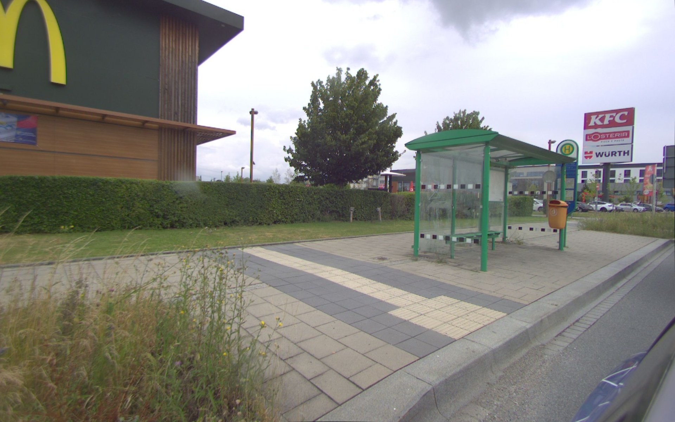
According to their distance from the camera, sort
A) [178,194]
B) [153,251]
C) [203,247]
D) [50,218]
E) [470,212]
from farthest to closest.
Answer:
[470,212]
[178,194]
[50,218]
[203,247]
[153,251]

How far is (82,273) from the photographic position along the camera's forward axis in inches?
200

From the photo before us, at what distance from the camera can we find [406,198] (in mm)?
17281

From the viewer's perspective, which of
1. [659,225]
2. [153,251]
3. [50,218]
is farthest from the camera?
[659,225]

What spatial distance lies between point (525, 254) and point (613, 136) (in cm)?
8341

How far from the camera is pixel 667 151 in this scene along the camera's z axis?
2976 cm

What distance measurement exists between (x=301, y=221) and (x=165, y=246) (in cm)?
637

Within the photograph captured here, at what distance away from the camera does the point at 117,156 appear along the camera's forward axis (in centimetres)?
1453

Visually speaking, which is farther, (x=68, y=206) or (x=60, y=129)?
(x=60, y=129)

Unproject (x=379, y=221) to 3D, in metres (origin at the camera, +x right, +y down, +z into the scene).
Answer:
(1.92, 0.56, 14.53)

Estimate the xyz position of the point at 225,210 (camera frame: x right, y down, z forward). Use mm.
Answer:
(-3469, 106, 11274)

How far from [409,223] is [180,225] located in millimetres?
8455

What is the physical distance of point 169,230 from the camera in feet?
31.4

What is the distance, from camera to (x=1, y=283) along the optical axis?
444 centimetres

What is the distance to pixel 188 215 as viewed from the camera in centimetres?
1052

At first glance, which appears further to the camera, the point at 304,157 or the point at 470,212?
the point at 470,212

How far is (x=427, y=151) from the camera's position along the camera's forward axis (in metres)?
7.32

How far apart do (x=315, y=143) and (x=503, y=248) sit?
830 centimetres

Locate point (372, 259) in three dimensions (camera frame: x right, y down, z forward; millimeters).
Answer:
(772, 982, 6827)

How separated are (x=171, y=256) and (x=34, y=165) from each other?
34.5 ft

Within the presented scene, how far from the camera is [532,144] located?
716 centimetres

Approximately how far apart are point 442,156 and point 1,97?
1412 centimetres

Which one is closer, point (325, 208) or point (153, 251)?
point (153, 251)
